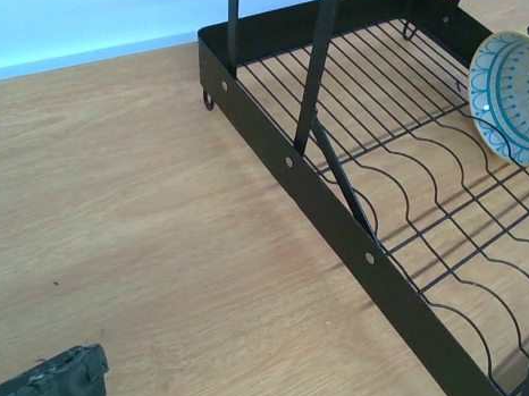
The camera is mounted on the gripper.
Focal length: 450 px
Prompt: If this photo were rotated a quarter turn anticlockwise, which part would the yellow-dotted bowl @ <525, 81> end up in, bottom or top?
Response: top

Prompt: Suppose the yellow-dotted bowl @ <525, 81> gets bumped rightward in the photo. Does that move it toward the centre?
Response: no

